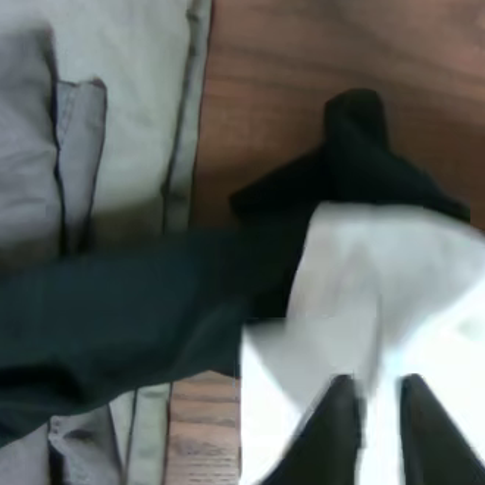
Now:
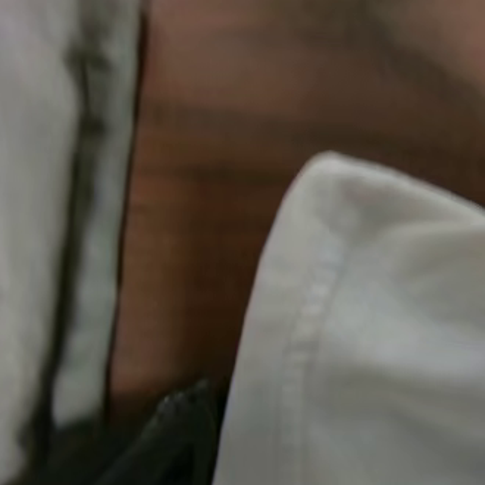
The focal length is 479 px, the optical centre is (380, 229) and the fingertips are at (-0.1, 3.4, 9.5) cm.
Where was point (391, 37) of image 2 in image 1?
[345, 15]
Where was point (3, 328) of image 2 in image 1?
[154, 136]
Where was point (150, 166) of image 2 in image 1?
[215, 75]
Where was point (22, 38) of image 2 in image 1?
[167, 4]
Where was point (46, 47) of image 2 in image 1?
[177, 8]
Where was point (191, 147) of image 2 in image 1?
[237, 67]
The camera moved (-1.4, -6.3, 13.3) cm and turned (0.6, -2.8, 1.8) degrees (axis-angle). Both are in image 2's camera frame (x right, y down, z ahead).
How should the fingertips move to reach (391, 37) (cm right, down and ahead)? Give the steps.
In image 1: (345, 15)
Lens distortion: small
Without the rotation = (345, 15) rotated by (-0.6, 2.8, -1.8) degrees = (362, 22)
Shift in x = 362 − 391 = -29 px
Pixels from centre = 362 − 380 = -18 px
Depth = (focal length × move right − pixels from centre × move ahead) / shift = (479 × (-1.4) − (-18) × 13.3) / (-29) = (-670.6 − (-239.4)) / (-29) = -431.2 / (-29) = 14.9 cm
Right of the camera = (x − centre x) × depth / focal length = (391 − 380) × 14.9 / 479 = 0.3 cm
Down from the camera = (y − centre y) × depth / focal length = (37 − 229) × 14.9 / 479 = -6.0 cm
Offset = (right, down, depth) − fingertips = (0.3, -6.0, 14.9) − (-0.1, 3.4, 9.5) = (0.4, -9.4, 5.4) cm
Is that point where the fingertips would close? no
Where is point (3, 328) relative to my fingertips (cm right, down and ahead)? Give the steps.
In image 1: (154, 136)
Lens distortion: small
Without the rotation = (154, 136) rotated by (-0.6, 2.8, -1.8) degrees = (180, 150)
Shift in y = 150 − 328 = -178 px
Pixels from centre = 150 − 229 = -79 px
Depth = (focal length × move down − pixels from centre × move ahead) / shift = (479 × (-6.3) − (-79) × 13.3) / (-178) = (-3017.7 − (-1050.7)) / (-178) = -1967 / (-178) = 11.1 cm
Right of the camera ≈ -8.9 cm
Down from the camera ≈ 2.3 cm
Offset = (right, down, depth) − fingertips = (-8.9, 2.3, 11.1) − (-0.1, 3.4, 9.5) = (-8.8, -1.1, 1.6) cm
Is that point where the fingertips would close? no
